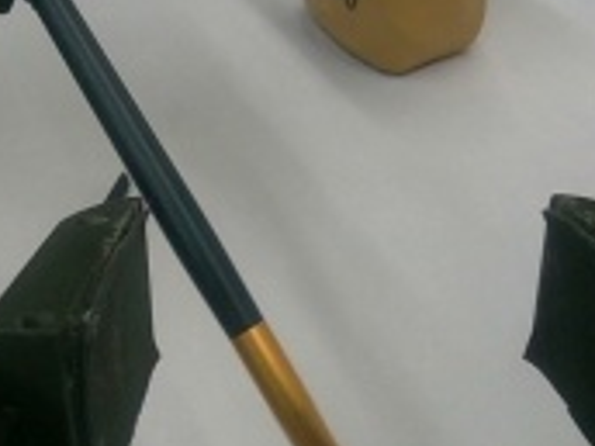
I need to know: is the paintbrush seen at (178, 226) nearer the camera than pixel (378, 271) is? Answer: yes
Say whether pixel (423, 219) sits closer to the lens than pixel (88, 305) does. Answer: no
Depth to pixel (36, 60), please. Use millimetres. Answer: 328 millimetres
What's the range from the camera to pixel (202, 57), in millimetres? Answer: 336 millimetres
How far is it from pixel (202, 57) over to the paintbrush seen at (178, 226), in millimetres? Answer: 219 millimetres
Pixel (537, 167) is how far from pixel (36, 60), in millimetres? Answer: 214 millimetres
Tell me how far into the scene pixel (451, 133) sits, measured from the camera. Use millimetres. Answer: 307 millimetres
